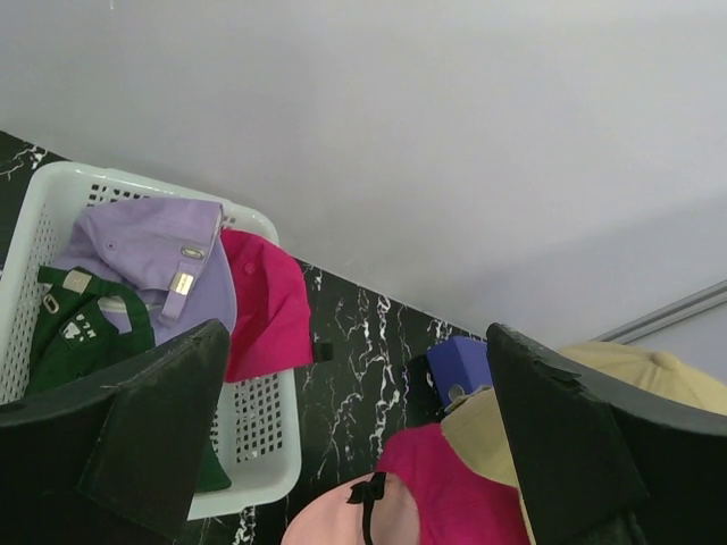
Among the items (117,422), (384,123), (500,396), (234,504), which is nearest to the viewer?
(117,422)

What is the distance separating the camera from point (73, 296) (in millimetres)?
418

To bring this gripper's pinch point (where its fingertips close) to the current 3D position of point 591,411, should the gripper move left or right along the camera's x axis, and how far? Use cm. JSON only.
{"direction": "right", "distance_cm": 4.5}

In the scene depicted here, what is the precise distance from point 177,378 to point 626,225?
0.701 meters

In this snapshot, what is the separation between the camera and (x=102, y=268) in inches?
18.08

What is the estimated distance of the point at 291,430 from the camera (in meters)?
0.450

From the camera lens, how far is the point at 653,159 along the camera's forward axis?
55.5 cm

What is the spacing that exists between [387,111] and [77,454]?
49.3 centimetres

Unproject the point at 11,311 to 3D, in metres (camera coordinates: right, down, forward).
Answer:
(-0.291, 0.029, 0.360)

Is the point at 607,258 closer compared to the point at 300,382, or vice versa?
the point at 300,382

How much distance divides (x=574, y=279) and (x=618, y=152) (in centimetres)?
26.9

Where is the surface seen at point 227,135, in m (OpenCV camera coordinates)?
(-0.166, -0.171, 0.534)

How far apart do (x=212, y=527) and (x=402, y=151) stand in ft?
1.555

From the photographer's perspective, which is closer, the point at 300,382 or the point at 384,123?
the point at 384,123

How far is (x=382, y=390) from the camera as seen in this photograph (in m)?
0.686

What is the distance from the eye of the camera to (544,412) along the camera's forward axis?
10.4 centimetres

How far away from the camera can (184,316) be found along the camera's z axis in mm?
479

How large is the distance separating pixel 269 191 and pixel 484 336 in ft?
1.782

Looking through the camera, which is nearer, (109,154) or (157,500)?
(157,500)

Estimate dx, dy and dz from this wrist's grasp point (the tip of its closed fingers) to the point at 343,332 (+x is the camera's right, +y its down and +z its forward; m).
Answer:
(-0.032, 0.068, 0.551)

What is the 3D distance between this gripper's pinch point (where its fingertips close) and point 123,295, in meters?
0.340

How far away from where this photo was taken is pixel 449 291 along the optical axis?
2.599 ft

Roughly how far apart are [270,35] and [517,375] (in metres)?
0.437

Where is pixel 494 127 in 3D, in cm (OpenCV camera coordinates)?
(15.3, -17.6, 52.1)

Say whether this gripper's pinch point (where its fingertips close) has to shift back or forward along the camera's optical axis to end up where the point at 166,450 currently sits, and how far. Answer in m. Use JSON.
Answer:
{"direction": "back", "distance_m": 0.049}

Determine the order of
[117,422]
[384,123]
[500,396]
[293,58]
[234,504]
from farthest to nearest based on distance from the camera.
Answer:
1. [384,123]
2. [293,58]
3. [234,504]
4. [500,396]
5. [117,422]

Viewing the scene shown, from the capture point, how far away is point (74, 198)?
1.547 ft
